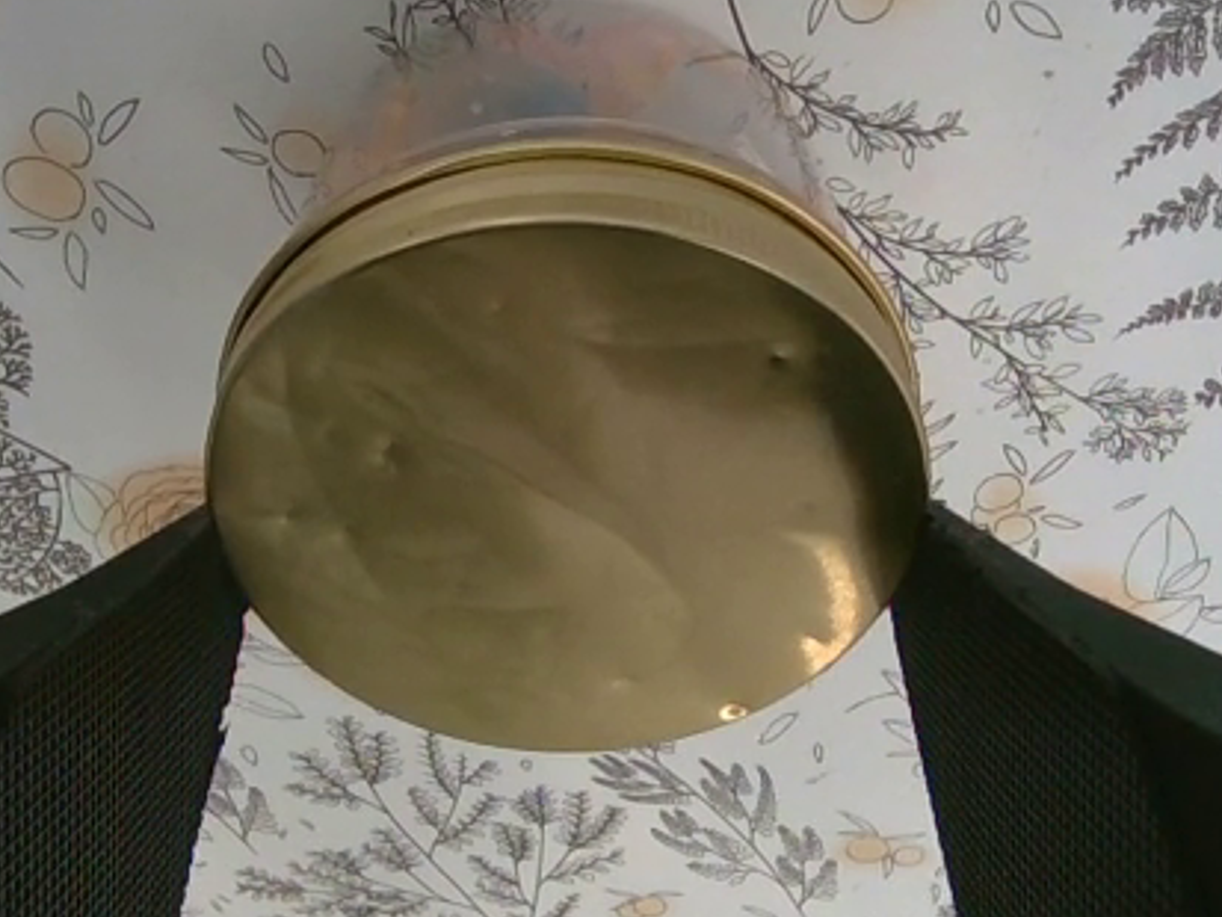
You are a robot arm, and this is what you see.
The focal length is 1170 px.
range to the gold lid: 12.3 centimeters
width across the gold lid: 7.6 centimeters
